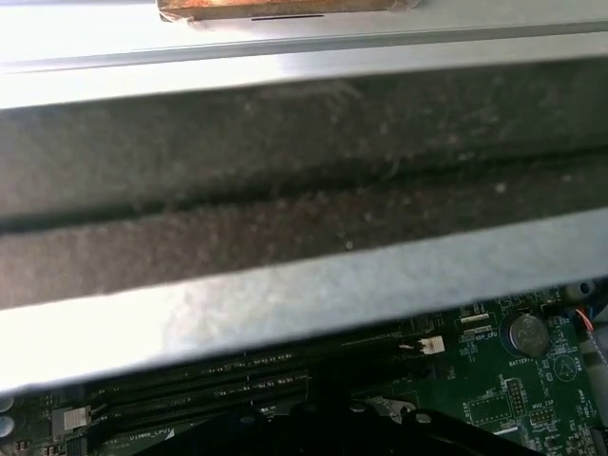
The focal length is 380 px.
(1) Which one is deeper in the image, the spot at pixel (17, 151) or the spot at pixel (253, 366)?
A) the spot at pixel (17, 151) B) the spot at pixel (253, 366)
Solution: B) the spot at pixel (253, 366)
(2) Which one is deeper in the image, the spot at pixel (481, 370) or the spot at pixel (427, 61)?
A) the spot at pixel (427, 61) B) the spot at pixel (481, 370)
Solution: A) the spot at pixel (427, 61)
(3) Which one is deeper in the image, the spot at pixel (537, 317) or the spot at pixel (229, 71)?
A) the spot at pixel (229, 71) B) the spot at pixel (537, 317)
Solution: A) the spot at pixel (229, 71)
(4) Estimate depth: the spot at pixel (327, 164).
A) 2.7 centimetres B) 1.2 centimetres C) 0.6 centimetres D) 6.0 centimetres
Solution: A) 2.7 centimetres
